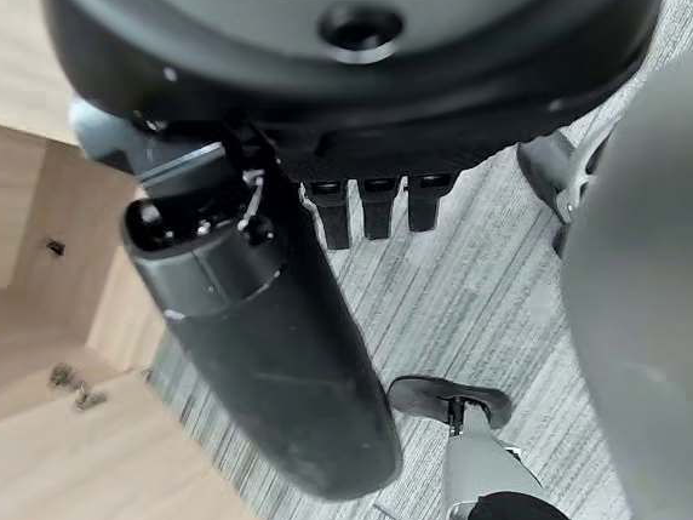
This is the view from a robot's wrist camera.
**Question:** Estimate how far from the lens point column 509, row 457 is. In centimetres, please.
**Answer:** roughly 41 cm

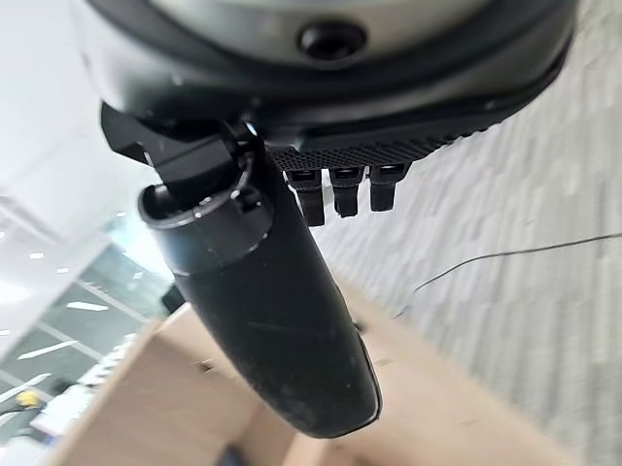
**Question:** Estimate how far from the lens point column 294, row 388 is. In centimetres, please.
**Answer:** roughly 7 cm

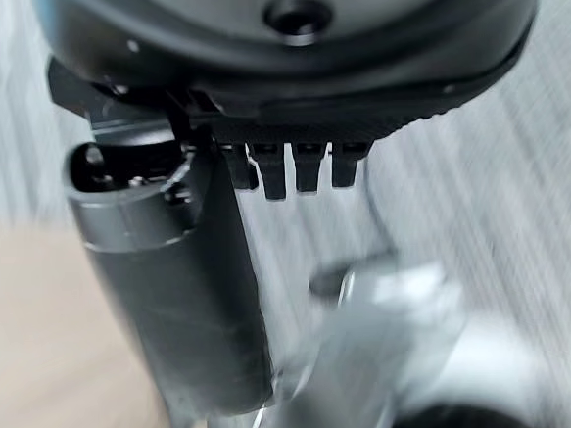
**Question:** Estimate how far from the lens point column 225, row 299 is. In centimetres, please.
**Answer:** roughly 8 cm

